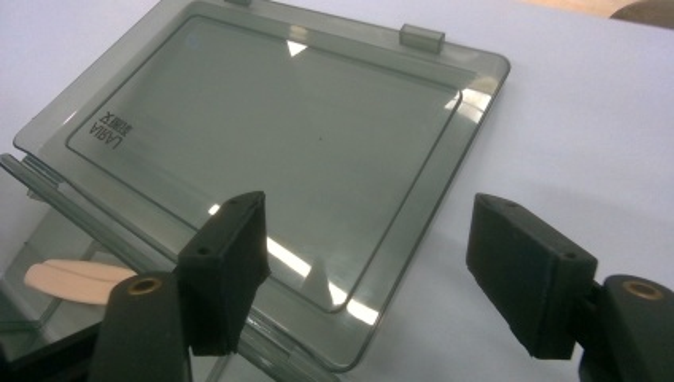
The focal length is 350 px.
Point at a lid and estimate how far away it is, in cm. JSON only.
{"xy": [307, 107], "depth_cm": 17.2}
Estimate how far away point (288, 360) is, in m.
0.133
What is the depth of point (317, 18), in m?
0.190
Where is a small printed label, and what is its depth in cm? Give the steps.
Position in the image: (110, 129)
Opposite edges: (102, 140), (119, 118)
Apparent size = sqrt((119 - 102)^2 + (140 - 118)^2) = 28 px
Actual size ≈ 1.7 cm
Depth = focal length * actual size / apparent size = 350 * 1.7 / 28 = 21.2 cm
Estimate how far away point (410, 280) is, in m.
0.133
